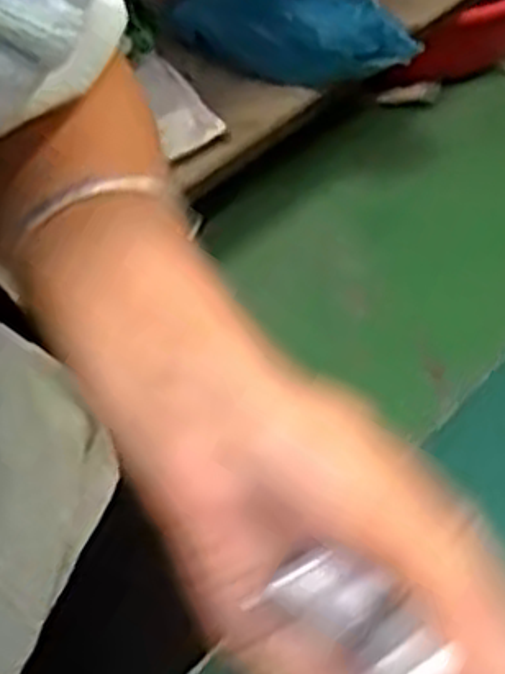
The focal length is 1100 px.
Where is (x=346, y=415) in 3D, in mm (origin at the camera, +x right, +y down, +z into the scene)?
(26, 21, 299)

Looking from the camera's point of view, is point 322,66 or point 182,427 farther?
point 322,66

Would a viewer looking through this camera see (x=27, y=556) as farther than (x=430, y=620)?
Yes

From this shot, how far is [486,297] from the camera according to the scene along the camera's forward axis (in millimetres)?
1511

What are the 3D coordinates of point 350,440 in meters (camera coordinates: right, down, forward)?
(0.026, 0.027, 0.293)

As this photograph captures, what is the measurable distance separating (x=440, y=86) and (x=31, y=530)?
125.2 cm

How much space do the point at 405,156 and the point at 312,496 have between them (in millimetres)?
1328

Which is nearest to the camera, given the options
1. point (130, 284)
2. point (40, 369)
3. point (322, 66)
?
point (130, 284)

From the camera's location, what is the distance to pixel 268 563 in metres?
0.297

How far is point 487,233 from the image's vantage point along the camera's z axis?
4.988ft

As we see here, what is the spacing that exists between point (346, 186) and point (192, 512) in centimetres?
130.3

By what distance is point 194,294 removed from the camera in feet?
1.066

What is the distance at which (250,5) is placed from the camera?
1259 mm

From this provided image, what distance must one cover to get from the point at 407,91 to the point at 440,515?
136.1cm

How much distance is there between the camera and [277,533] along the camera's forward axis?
294 mm

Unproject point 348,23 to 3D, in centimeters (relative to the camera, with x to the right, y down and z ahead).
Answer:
(11.0, -36.0, 124.5)

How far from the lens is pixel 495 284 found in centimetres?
150.5

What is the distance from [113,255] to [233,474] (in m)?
0.085

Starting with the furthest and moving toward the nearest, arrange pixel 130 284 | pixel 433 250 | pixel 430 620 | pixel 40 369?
pixel 433 250
pixel 40 369
pixel 130 284
pixel 430 620

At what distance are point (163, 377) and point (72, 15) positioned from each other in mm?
100

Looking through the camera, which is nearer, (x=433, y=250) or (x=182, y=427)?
(x=182, y=427)

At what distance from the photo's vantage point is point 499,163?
154.2 centimetres

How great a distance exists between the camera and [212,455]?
297mm
